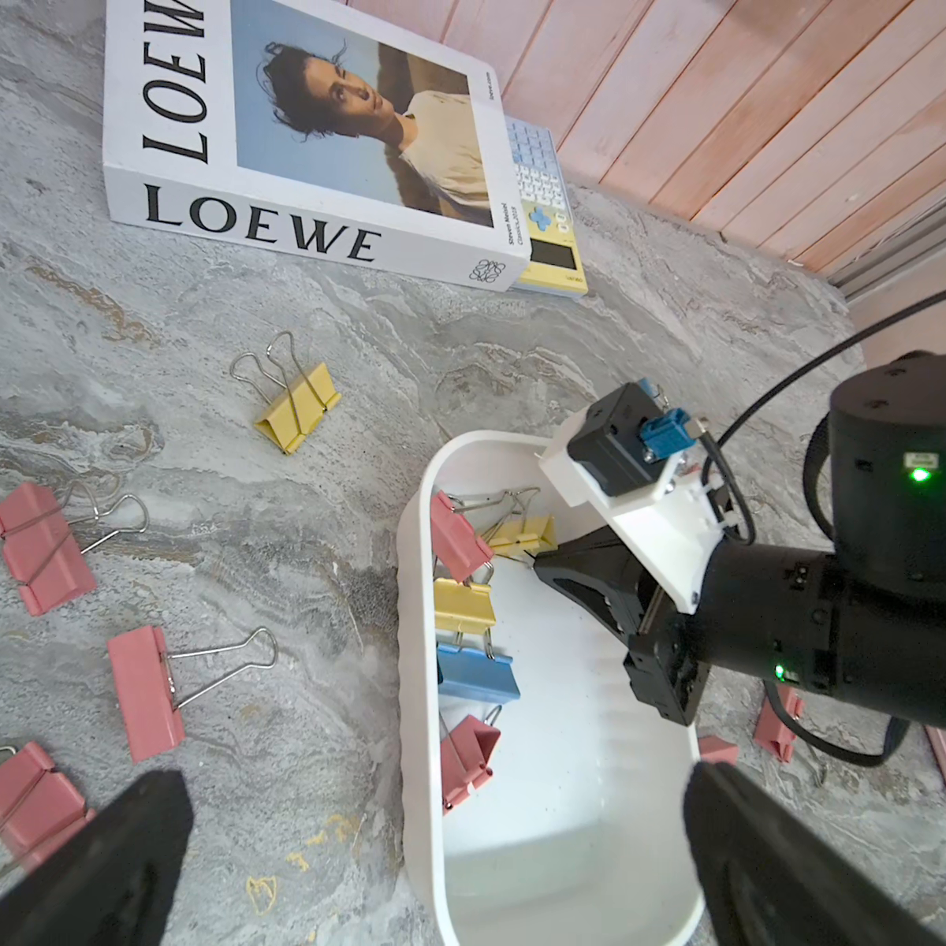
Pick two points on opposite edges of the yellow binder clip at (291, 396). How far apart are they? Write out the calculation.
True size ≈ 5.9 cm
Opposite edges: (247, 352), (318, 423)
Apparent size = √((318 − 247)² + (423 − 352)²) = 100 px
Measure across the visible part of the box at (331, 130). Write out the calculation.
True size ≈ 26.0 cm
Opposite edges: (104, 91), (511, 162)
Apparent size = √((511 − 104)² + (162 − 91)²) = 413 px
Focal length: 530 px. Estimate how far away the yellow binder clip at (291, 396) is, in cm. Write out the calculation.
Depth = focal length × true size ÷ apparent size = 530 × 5.9 ÷ 100 = 31.3 cm
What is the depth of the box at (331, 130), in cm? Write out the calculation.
Depth = focal length × true size ÷ apparent size = 530 × 26.0 ÷ 413 = 33.4 cm
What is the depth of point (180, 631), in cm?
25.8
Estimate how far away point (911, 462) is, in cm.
15.5
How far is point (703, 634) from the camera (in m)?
0.231
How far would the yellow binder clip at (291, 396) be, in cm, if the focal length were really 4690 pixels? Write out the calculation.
Depth = focal length × true size ÷ apparent size = 4690 × 5.9 ÷ 100 = 276.7 cm
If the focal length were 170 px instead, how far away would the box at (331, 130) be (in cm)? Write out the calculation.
Depth = focal length × true size ÷ apparent size = 170 × 26.0 ÷ 413 = 10.7 cm
